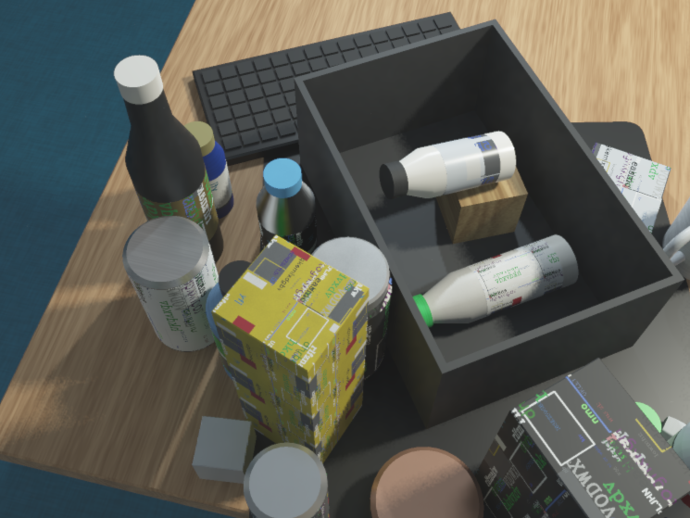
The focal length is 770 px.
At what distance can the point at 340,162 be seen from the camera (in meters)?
0.629

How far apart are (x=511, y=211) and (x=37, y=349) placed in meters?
0.440

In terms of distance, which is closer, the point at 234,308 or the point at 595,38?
the point at 234,308

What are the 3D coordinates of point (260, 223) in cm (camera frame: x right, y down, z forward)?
(-7.1, -3.0, 64.8)

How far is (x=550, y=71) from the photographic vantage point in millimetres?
846

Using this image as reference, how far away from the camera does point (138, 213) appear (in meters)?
0.748

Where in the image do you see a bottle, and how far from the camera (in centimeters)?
(450, 167), 63.7 centimeters

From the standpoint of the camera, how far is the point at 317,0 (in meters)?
0.904

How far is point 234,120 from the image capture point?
0.790 metres

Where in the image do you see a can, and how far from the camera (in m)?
(173, 279), 0.571 m

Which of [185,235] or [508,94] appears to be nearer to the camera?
[185,235]

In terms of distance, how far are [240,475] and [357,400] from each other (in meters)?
0.109

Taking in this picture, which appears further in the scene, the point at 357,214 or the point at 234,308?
the point at 357,214

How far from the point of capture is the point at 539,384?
65.8 centimetres

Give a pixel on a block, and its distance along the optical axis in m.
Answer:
(224, 449), 0.589 m

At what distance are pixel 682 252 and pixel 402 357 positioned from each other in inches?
10.95

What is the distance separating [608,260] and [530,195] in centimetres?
12.6

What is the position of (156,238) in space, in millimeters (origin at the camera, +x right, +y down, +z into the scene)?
(-145, -16, 589)

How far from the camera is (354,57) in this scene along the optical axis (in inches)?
32.77

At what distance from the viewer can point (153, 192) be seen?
0.603 m
